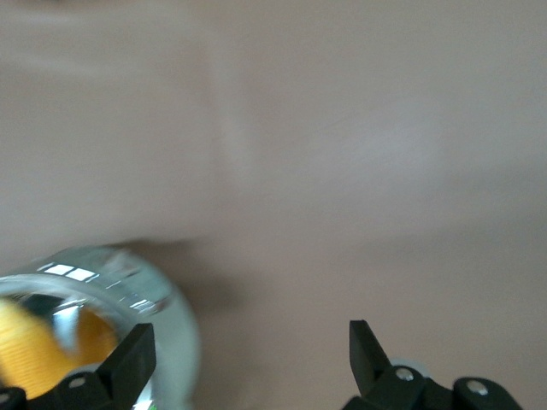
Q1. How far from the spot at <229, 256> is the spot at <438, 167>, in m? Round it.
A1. roughly 0.29 m

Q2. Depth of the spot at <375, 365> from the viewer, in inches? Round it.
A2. Maybe 5 in.

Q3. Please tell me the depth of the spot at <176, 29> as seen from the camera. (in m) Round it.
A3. Around 0.40 m.

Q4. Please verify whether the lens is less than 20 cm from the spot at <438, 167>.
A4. no

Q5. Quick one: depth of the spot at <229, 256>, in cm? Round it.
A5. 42 cm from the camera.

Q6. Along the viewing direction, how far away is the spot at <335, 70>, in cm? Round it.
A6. That's 42 cm.

